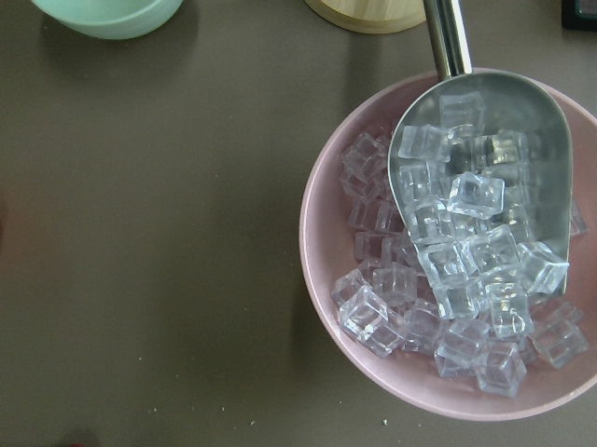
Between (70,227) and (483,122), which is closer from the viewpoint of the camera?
(483,122)

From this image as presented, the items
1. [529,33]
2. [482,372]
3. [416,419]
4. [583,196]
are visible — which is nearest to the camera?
[482,372]

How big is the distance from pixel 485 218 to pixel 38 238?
0.333 metres

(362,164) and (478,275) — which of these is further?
(362,164)

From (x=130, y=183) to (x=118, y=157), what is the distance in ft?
0.082

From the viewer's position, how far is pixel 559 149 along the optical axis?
9.47 inches

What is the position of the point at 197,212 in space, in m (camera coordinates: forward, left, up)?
(0.348, 0.083, 0.008)

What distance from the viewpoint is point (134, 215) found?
0.349 metres

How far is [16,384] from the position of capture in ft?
1.083

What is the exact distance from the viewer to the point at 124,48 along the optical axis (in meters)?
0.370

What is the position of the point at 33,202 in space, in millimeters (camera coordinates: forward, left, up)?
(351, 217, 16)

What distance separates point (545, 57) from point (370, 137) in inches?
7.82

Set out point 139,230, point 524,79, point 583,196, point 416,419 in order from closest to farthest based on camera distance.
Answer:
point 524,79 → point 583,196 → point 416,419 → point 139,230

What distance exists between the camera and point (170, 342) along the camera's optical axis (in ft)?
1.095

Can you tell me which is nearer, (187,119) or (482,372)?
(482,372)

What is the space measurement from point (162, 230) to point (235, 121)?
108 millimetres

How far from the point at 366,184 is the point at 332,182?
2.4 cm

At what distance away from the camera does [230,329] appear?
0.334m

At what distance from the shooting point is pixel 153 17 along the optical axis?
327 millimetres

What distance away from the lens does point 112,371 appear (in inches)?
13.03

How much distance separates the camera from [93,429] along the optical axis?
325 millimetres

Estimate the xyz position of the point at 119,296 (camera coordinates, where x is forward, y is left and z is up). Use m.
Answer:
(0.339, 0.141, -0.059)

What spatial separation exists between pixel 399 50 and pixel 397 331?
0.236 m
